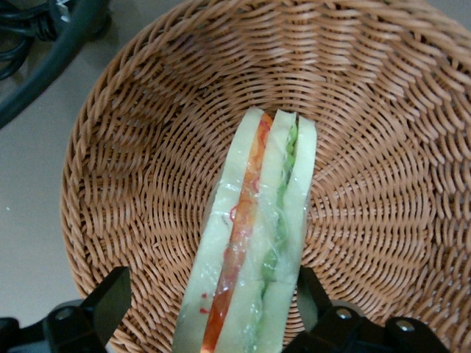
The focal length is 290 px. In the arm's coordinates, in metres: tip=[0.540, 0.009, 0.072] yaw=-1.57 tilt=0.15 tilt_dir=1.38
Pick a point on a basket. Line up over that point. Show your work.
Basket: pixel (132, 184)
Where the gripper would land: (216, 271)
Gap right in the image: about -0.077 m
Gap up in the image: about 0.042 m
Image right, in the arm's axes = (cos(yaw), sin(yaw)) = (cos(-1.57), sin(-1.57)) = (0.001, -1.000)
Image up, in the arm's axes = (-sin(yaw), cos(yaw)) = (1.000, 0.001)
Move = gap right * image right + gap up * image up = -0.077 * (0.001, -1.000) + 0.042 * (1.000, 0.001) = (0.042, 0.077) m
New position = tip + move = (0.540, 0.009) + (0.042, 0.077) = (0.582, 0.086) m
Distance to move = sqrt(0.042^2 + 0.077^2) = 0.088 m
Lined up before moving (within 0.02 m)? 0.088 >= 0.02, so no
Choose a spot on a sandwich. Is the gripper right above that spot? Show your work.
Sandwich: pixel (254, 243)
Where the gripper would land: (216, 271)
Gap right in the image: about 0.023 m
Gap up in the image: about 0.026 m
Image right, in the arm's axes = (cos(yaw), sin(yaw)) = (cos(-1.57), sin(-1.57)) = (0.001, -1.000)
Image up, in the arm's axes = (-sin(yaw), cos(yaw)) = (1.000, 0.001)
Move = gap right * image right + gap up * image up = 0.023 * (0.001, -1.000) + 0.026 * (1.000, 0.001) = (0.026, -0.023) m
New position = tip + move = (0.540, 0.009) + (0.026, -0.023) = (0.566, -0.014) m
Distance to move = sqrt(0.026^2 + (-0.023)^2) = 0.035 m
Lined up (within 0.02 m)? 0.035 >= 0.02, so no
